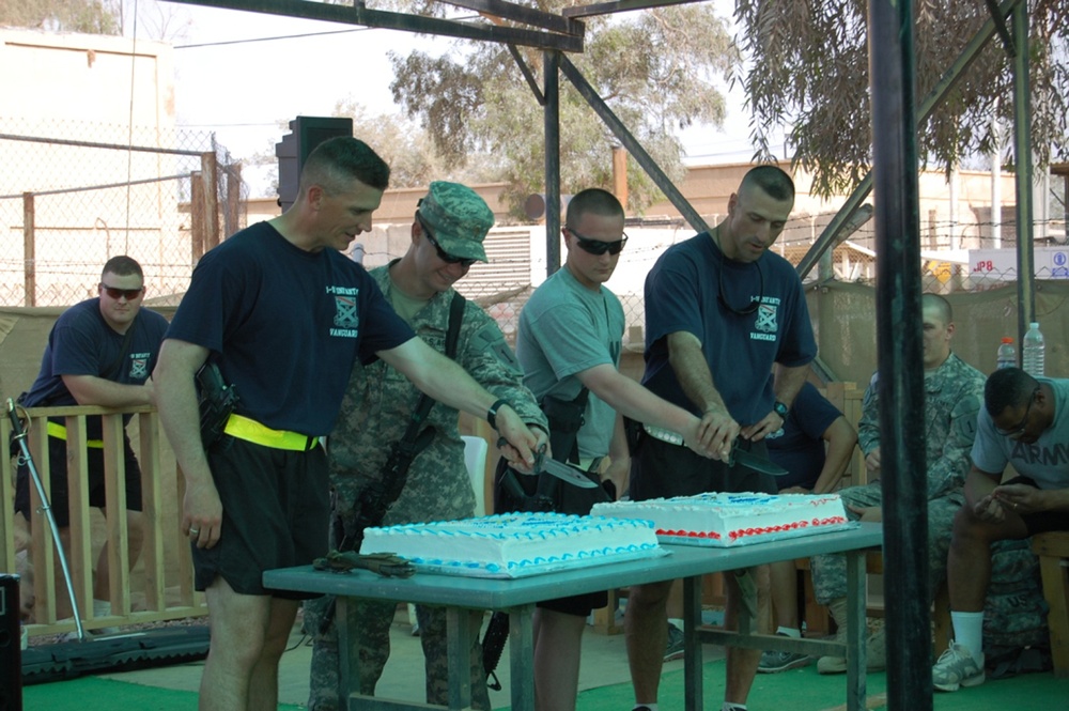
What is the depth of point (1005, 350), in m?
7.50
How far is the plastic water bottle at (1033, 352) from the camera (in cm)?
689.5
